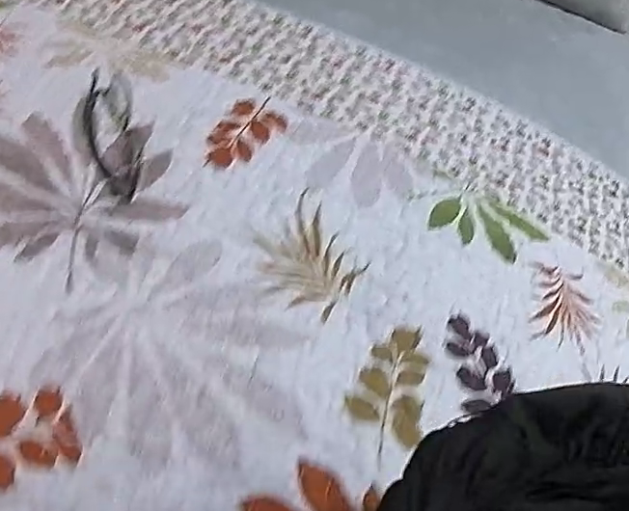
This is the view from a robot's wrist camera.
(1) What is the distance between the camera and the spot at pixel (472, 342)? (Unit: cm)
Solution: roughly 44.4 cm
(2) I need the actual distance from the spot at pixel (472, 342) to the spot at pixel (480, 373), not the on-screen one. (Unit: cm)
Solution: roughly 2.8 cm
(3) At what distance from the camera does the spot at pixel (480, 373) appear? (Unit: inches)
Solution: roughly 16.8 in
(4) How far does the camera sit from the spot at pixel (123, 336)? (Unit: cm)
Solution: roughly 35.4 cm
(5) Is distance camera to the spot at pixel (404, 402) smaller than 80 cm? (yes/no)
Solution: yes
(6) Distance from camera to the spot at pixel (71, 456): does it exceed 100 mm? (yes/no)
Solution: yes
